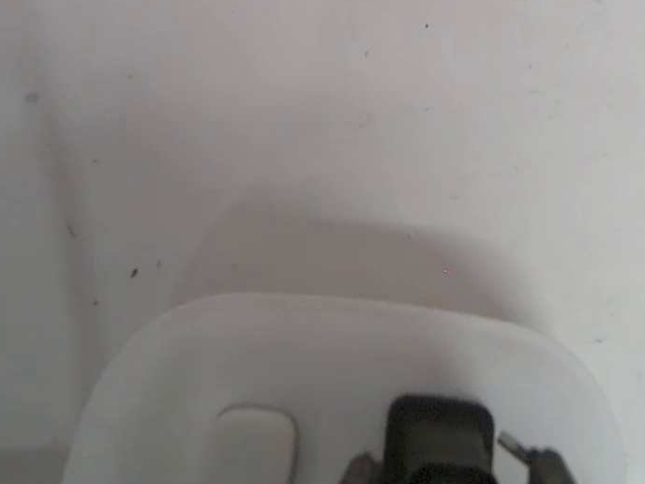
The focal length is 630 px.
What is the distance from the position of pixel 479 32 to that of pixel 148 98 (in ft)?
0.272

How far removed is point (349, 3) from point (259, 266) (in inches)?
2.58

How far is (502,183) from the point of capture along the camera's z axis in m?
0.151

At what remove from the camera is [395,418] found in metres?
0.115

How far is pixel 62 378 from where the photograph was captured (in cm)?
15.2

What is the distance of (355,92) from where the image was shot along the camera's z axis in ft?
0.511

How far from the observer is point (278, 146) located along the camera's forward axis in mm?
155

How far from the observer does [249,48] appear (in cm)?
15.9

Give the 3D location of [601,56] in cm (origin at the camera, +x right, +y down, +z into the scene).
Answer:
(7.4, -4.6, 15.3)

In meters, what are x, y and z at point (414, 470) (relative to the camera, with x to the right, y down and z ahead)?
(0.014, 0.030, 0.095)

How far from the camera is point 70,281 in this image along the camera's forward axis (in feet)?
0.506

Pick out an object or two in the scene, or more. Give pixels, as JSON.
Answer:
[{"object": "black plug", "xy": [438, 440]}]

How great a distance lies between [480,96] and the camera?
0.154 meters

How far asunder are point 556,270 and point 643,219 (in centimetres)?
2.6

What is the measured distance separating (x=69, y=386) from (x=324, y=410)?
5.3 centimetres
